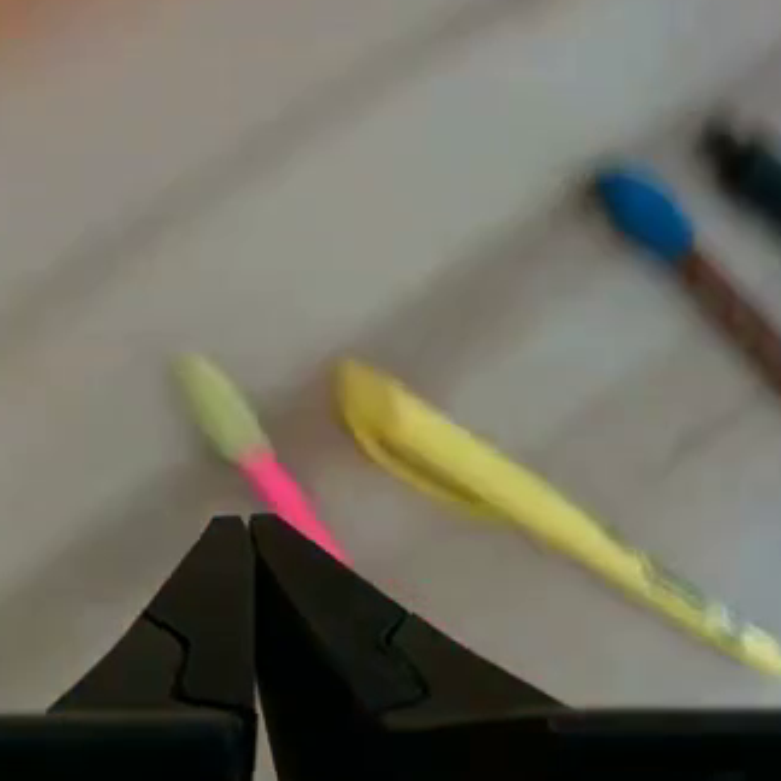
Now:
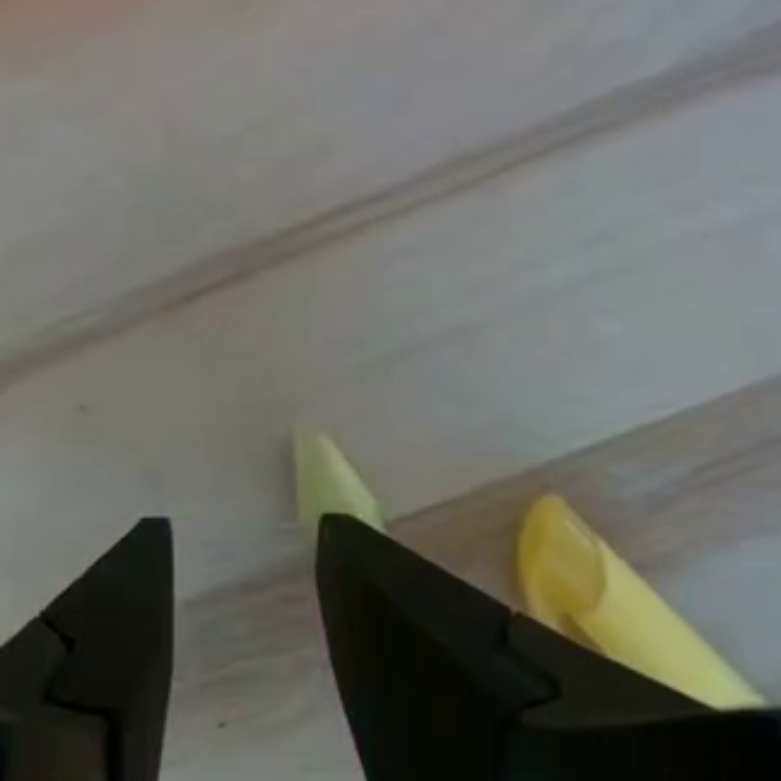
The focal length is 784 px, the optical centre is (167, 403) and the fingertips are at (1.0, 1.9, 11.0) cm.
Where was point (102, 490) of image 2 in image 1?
[51, 442]
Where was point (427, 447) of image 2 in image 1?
[264, 342]
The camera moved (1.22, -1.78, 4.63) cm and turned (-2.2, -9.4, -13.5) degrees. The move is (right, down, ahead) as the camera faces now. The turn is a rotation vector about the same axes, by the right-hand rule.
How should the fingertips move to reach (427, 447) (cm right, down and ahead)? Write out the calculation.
In image 1: (264, 342)
Lens distortion: small
Corrected for the turn = (264, 342) rotated by (2.2, 9.4, 13.5) degrees = (414, 350)
Disparity in y = 350 - 447 = -97 px
Pixels from centre = 350 - 403 = -53 px
Depth = (focal length · move down - pixels from centre · move ahead) / disparity = (784 · (-1.78) - (-53) · 4.63) / (-97) = (-1395.52 - (-245.39)) / (-97) = -1150.13 / (-97) = 11.9 cm
Right of the camera = (x - centre x) · depth / focal length = (427 - 167) · 11.9 / 784 = 3.9 cm
Down from the camera = (y - centre y) · depth / focal length = (447 - 403) · 11.9 / 784 = 0.7 cm
Offset = (right, down, depth) - fingertips = (3.9, 0.7, 11.9) - (1.0, 1.9, 11.0) = (2.9, -1.2, 0.9) cm
Between the fingers? maybe
